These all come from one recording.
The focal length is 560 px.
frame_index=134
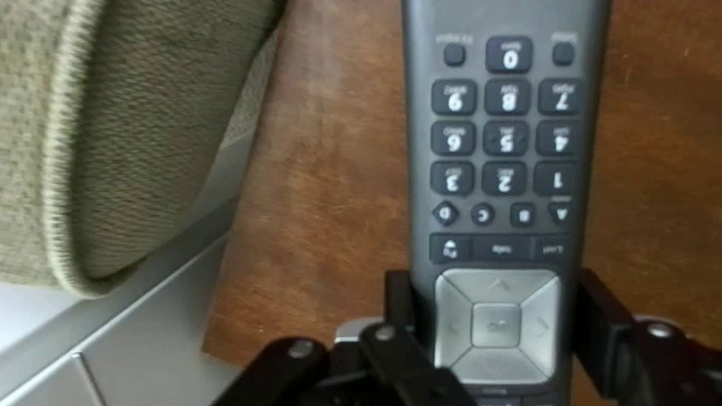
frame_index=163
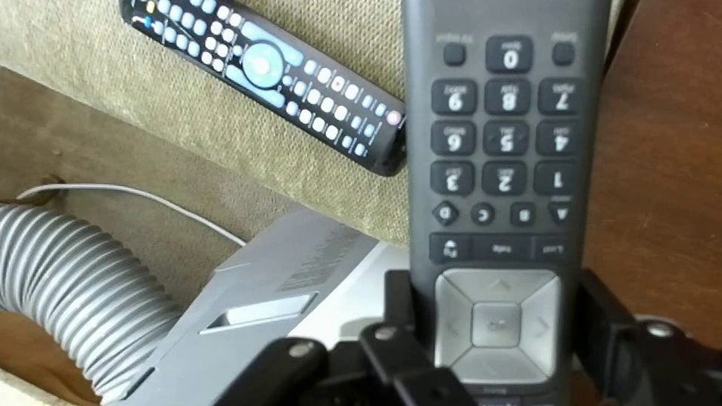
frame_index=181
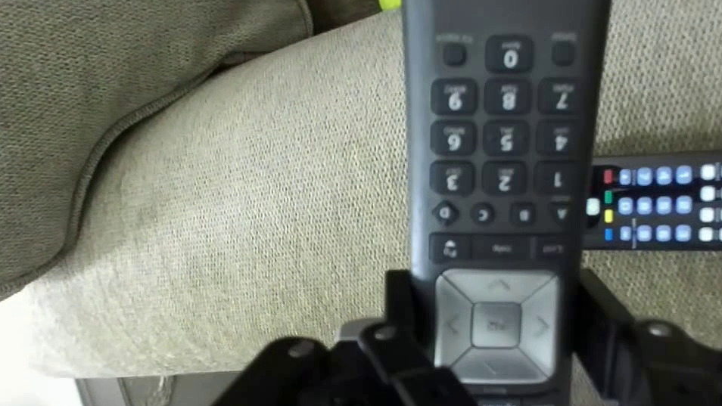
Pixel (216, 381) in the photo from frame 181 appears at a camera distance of 117 cm.
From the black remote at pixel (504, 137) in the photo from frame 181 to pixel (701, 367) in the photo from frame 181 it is 7 cm.
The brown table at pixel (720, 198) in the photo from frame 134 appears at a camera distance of 27 cm.
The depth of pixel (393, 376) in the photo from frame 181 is 10 cm.
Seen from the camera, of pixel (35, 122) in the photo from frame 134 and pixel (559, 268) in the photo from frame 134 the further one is pixel (35, 122) in the photo from frame 134.
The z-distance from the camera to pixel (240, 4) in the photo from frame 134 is 25 cm.
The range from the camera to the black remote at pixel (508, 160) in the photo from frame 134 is 14 cm.
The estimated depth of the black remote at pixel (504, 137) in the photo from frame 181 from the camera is 13 cm.
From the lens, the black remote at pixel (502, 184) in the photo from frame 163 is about 14 cm away.
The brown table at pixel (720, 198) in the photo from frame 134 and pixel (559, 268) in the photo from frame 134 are 18 cm apart.
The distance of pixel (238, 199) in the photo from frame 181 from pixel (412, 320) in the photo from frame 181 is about 29 cm.
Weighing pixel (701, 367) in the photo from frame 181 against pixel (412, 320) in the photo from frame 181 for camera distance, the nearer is pixel (701, 367) in the photo from frame 181.
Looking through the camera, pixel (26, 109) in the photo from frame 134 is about 18 cm away.
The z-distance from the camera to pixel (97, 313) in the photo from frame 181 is 49 cm.
